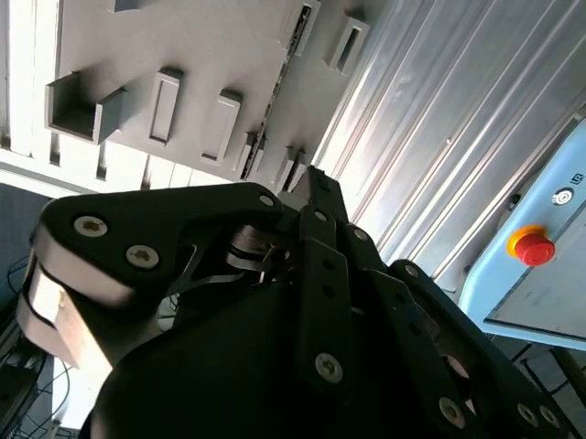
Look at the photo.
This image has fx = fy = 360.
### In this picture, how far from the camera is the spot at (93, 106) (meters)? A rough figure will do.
I'd estimate 0.29 m.

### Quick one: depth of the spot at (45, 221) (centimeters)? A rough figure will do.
The spot at (45, 221) sits about 7 cm away.

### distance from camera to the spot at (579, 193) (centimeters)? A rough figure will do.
Looks like 30 cm.

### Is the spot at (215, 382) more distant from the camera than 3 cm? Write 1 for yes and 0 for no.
1

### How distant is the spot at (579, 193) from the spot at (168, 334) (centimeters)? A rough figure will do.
36 cm

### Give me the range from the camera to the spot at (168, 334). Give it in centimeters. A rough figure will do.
About 7 cm.

